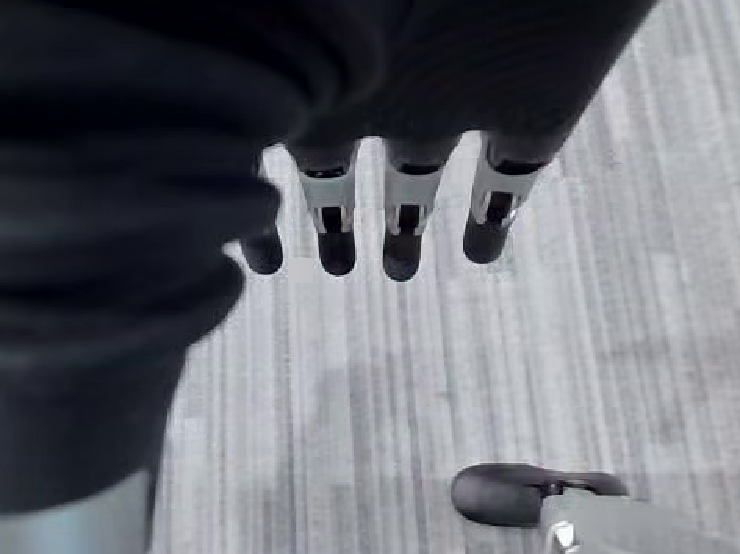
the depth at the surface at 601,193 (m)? It's 0.650 metres away.
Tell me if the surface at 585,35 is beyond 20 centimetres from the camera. No.
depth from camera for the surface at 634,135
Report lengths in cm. Approximately 66.1 centimetres.
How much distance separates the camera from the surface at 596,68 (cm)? The camera is 9.4 centimetres from the surface at 596,68.
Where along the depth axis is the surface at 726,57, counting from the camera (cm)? Its depth is about 66.9 centimetres.
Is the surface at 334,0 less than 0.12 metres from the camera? Yes.
